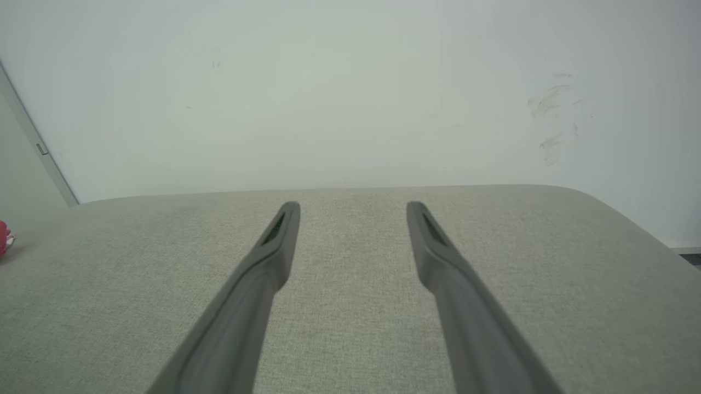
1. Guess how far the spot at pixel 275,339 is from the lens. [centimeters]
about 22.8 centimeters
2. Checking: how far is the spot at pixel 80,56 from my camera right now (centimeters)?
about 63.8 centimeters
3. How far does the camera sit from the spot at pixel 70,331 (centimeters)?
about 25.0 centimeters
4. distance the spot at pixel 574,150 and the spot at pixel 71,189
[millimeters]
about 1465 millimeters
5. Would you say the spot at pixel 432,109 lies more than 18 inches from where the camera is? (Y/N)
Y
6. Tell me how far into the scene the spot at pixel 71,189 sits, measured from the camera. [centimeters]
about 83.5 centimeters
